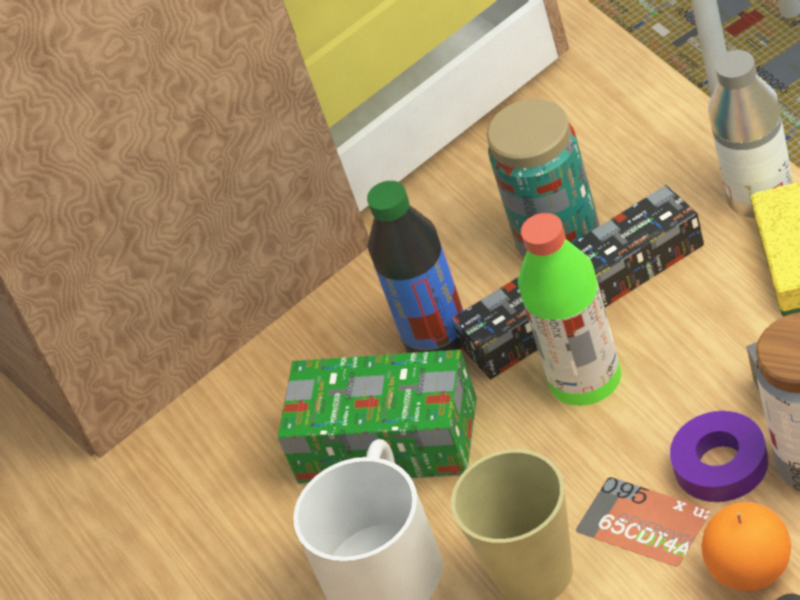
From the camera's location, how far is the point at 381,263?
1.891 m

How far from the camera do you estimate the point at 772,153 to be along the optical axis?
6.363ft

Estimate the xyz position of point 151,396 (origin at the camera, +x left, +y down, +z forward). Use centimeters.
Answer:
(19.9, 7.7, 199.0)

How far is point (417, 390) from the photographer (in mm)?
1872

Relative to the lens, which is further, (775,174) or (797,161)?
(797,161)

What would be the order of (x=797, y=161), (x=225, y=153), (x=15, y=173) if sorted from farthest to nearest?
(x=797, y=161)
(x=225, y=153)
(x=15, y=173)

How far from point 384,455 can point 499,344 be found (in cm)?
13.9

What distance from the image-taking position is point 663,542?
1798 millimetres

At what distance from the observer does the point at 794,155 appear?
3.143 metres

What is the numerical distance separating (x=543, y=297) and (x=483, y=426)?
0.144 meters

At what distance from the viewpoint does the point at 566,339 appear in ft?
6.050

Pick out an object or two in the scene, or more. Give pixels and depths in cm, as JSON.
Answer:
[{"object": "jar", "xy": [540, 168], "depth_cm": 192.0}]

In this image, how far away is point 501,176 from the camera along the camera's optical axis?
6.357 ft

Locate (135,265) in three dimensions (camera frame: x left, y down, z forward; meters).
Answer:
(0.203, -0.026, 1.908)

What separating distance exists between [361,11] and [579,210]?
0.274 meters

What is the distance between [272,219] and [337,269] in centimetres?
10.0

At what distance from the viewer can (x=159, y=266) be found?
6.316 ft

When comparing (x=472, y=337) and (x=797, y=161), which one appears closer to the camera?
(x=472, y=337)
